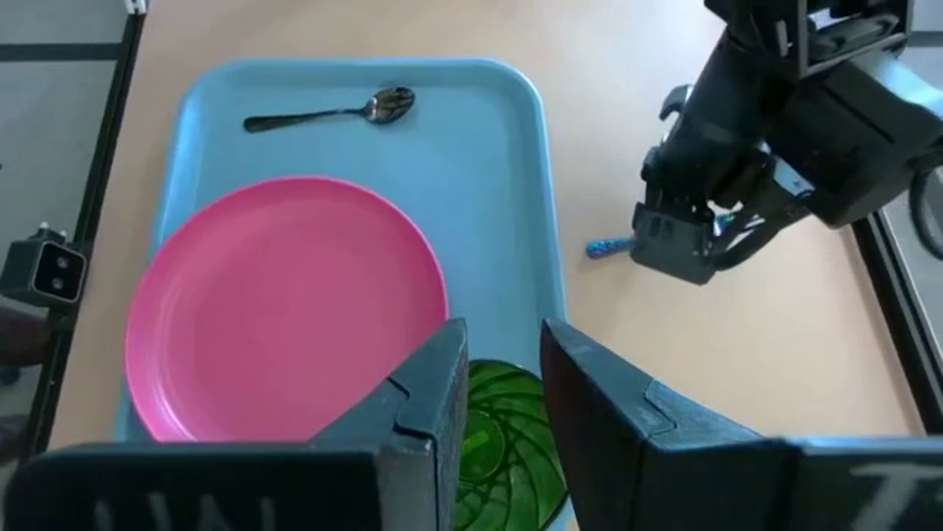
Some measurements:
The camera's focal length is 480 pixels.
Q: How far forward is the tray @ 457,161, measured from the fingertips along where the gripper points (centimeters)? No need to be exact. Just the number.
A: 38
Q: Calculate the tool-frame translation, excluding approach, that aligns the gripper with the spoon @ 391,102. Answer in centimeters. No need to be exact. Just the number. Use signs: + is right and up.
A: (-9, 4)
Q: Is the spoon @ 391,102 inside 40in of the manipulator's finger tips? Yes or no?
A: yes
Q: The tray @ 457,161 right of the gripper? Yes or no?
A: no
